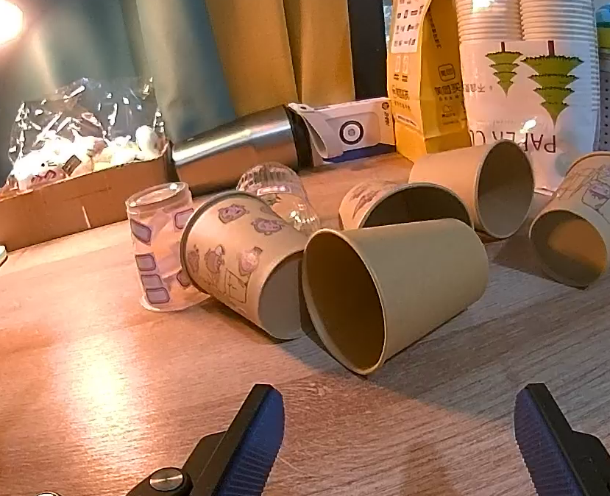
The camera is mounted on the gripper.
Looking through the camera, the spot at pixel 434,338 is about 9 in away.
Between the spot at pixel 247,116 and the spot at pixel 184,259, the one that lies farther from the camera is the spot at pixel 247,116.
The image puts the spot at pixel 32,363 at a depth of 11 in.
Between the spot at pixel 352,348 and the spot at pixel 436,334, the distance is 2 in.
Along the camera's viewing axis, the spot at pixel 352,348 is 9 in out.
